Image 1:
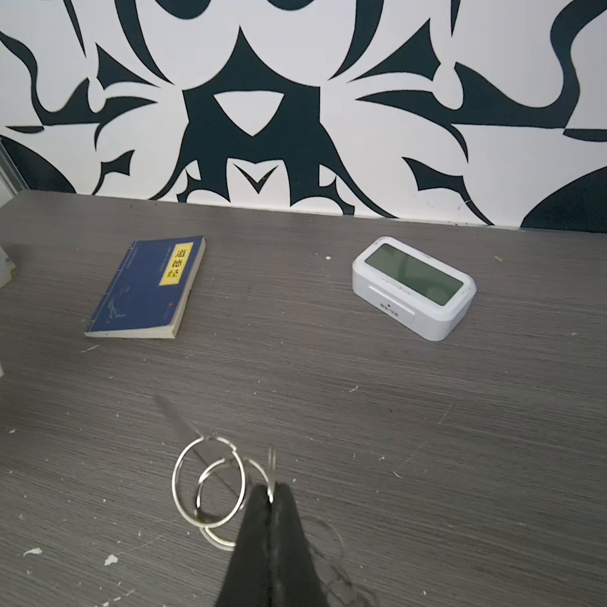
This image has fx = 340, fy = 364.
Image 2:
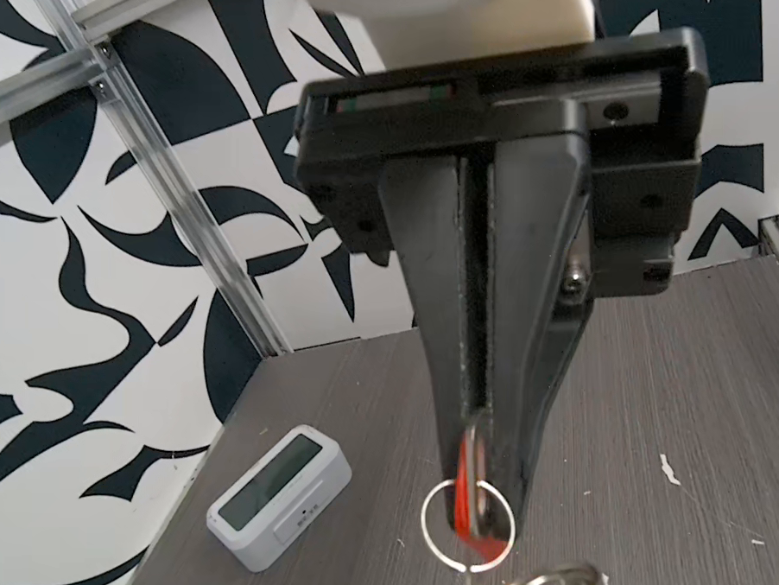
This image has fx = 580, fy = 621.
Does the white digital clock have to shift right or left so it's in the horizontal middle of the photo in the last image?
Right.
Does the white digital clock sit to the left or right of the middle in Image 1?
Right.
